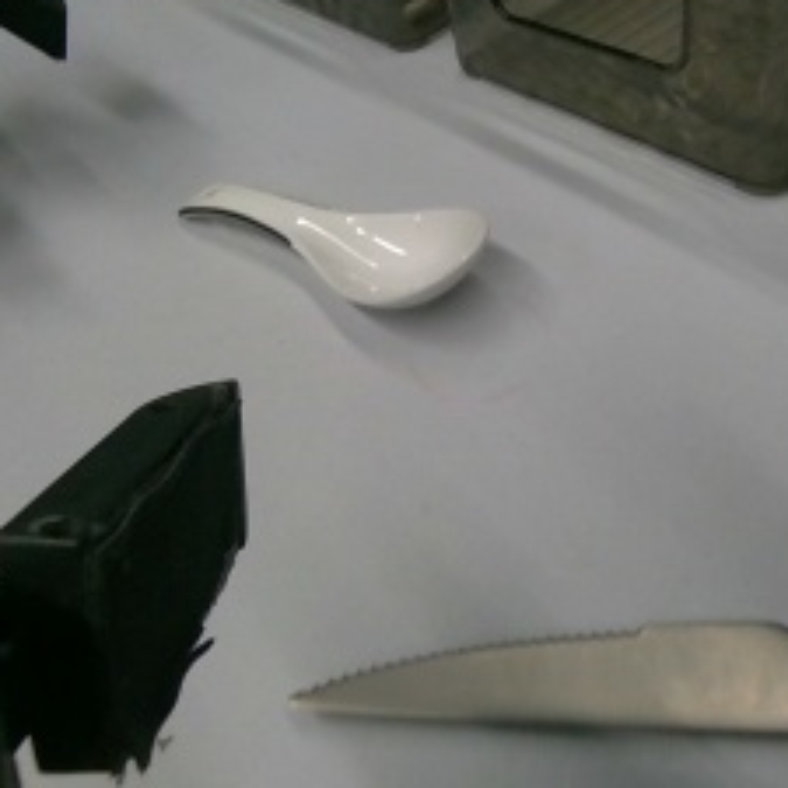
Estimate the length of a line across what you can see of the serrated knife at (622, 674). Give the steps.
Actual size: about 1.7 cm
Edges: (621, 727), (623, 633)
Apparent size = sqrt((623 - 621)^2 + (727 - 633)^2) = 94 px
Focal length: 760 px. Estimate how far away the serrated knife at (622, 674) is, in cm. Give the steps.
Distance = focal length * actual size / apparent size = 760 * 1.7 / 94 = 13.7 cm
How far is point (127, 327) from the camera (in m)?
0.246
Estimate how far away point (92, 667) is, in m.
0.062
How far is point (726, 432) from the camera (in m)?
0.179
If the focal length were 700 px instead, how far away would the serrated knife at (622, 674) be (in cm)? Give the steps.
Distance = focal length * actual size / apparent size = 700 * 1.7 / 94 = 12.7 cm
